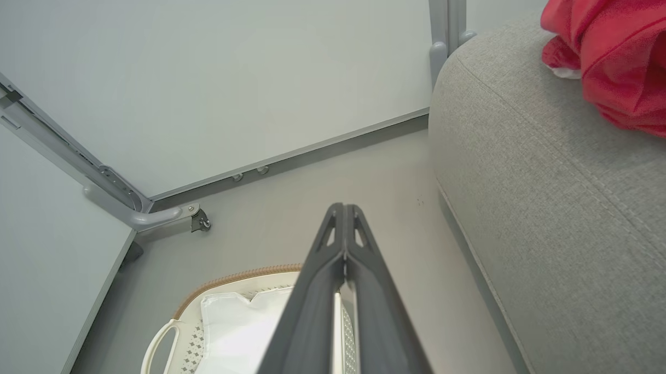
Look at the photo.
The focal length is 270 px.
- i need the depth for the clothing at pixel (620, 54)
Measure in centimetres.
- 13.4 cm.
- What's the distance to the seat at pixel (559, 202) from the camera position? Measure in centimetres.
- The camera is 20.1 cm from the seat at pixel (559, 202).
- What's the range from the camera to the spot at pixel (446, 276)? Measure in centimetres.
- Roughly 48.7 cm.
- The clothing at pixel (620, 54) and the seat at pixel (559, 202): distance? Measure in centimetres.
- Around 10.8 cm, point to point.
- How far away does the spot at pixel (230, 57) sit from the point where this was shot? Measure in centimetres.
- The camera is 59.8 cm from the spot at pixel (230, 57).
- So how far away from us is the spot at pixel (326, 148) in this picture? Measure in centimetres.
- 87.9 cm.
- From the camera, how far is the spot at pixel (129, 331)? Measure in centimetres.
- The depth is 63.9 cm.
